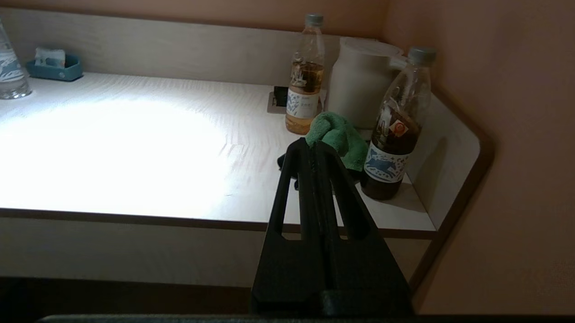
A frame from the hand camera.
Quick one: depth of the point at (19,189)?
It's about 16.9 inches away.

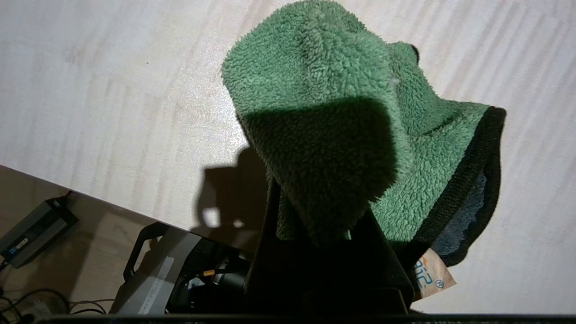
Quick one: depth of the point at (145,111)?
It's about 6.7 inches away.

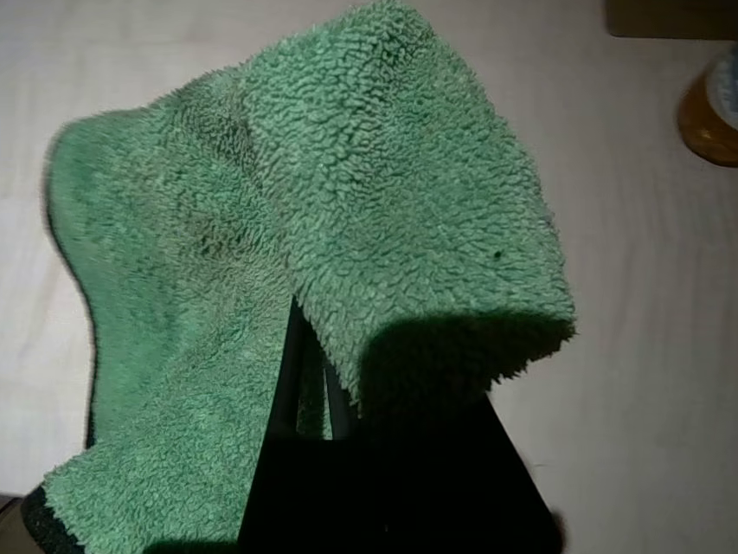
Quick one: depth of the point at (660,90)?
It's about 16.2 inches away.

